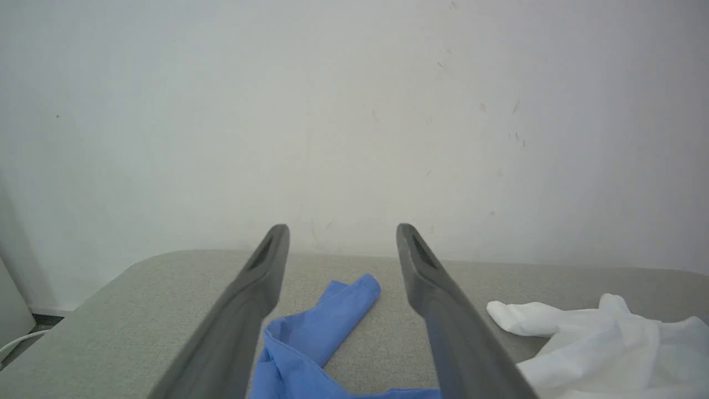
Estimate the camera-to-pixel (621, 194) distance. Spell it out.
Fifty-eight centimetres.
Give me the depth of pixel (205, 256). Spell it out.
Forty-five centimetres.
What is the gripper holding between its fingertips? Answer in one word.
Nothing
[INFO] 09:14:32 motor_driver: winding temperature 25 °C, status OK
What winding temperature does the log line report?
25 °C
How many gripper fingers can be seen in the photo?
Two gripper fingers can be seen.
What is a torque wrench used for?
It is used to tighten a bolt or nut to a specific torque.
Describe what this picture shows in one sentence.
Two grey gripper fingers reach over a greyish surface with a blue cloth item and a white cloth item on it, in front of a plain pale wall.
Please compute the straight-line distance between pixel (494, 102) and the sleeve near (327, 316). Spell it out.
Forty-eight centimetres.
